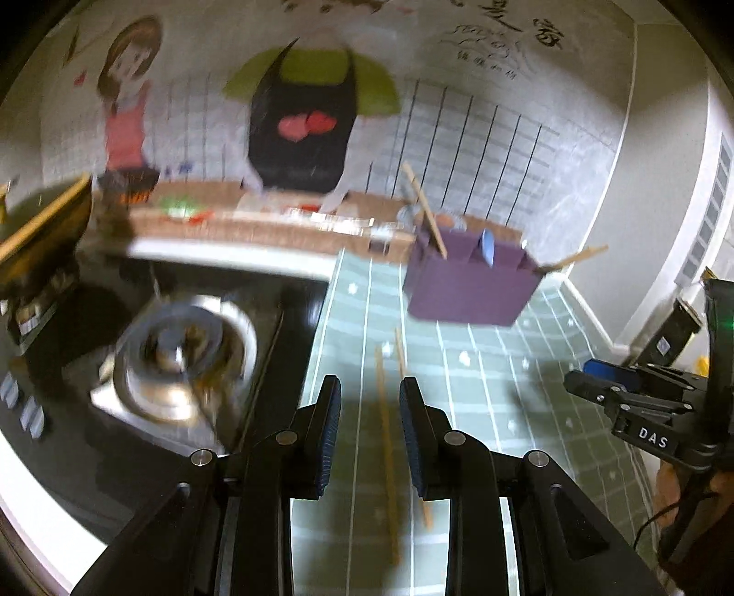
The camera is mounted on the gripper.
Operator: From the camera, how far is the gas stove burner at (183, 358)? Round it.
Robot: 0.23 meters.
Operator: For my depth test, please say which of the spot at pixel (425, 415) and the spot at pixel (243, 255) is the farther object.
Robot: The spot at pixel (243, 255).
Operator: What distance separates the purple utensil holder at (467, 288) from the camera? Round it.
Robot: 0.35 meters.
Operator: Need depth of the spot at pixel (201, 94) from the camera. Round it.
Robot: 0.29 meters.
Operator: Distance, the gas stove burner at (183, 358) to the purple utensil holder at (467, 288)? Round it.
Robot: 0.34 meters.
